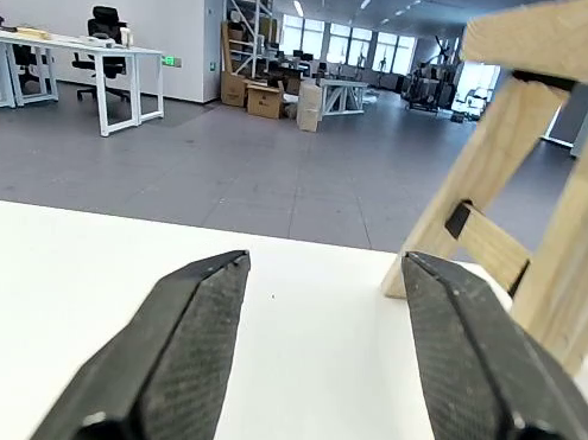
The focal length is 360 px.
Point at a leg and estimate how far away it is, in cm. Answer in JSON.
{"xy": [522, 109], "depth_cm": 25.6}
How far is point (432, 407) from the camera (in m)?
0.076
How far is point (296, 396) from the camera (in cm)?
25.3
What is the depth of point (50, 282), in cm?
32.4
